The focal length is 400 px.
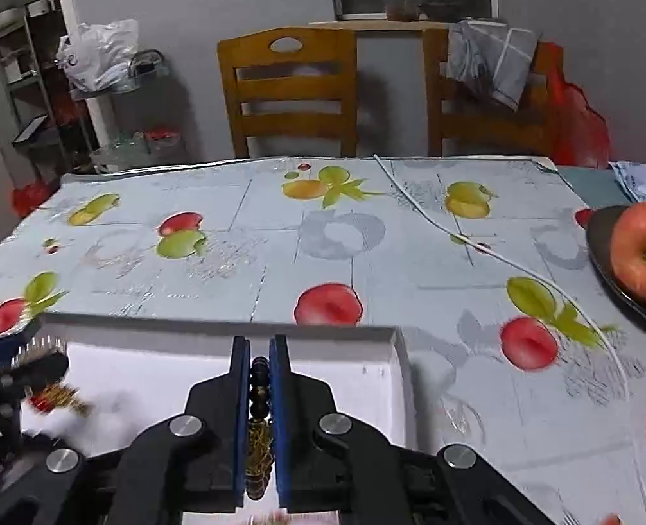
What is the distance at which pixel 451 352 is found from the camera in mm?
279

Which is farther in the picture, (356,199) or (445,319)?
(356,199)

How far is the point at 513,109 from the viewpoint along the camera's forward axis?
94.6cm

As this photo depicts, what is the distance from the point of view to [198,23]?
3.448 feet

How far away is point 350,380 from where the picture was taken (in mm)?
259

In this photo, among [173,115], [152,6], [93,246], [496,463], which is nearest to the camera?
[496,463]

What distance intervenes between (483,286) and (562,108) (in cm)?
88.2

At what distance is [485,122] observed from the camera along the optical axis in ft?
3.307

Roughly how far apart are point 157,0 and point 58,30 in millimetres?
1430

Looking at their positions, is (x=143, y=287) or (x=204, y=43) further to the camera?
(x=204, y=43)

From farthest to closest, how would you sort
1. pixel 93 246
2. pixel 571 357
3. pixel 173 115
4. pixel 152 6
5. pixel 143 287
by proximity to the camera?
pixel 173 115 → pixel 152 6 → pixel 93 246 → pixel 143 287 → pixel 571 357

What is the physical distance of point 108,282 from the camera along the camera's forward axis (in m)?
0.357

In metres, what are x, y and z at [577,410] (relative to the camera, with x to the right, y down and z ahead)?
(0.185, 0.103, 0.224)

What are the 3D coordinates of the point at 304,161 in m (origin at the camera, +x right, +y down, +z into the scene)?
(-0.024, -0.143, 0.547)

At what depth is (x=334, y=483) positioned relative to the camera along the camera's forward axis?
6.9 cm

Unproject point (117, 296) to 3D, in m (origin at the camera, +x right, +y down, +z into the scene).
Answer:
(-0.196, 0.034, 0.341)

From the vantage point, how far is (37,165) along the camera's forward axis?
207.0 centimetres

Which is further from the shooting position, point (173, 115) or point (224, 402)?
point (173, 115)

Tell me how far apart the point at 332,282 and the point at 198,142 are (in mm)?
1173

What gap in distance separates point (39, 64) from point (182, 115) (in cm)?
135.6

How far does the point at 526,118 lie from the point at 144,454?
1.190 metres

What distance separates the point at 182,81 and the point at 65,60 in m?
0.410

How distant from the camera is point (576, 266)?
0.340 metres
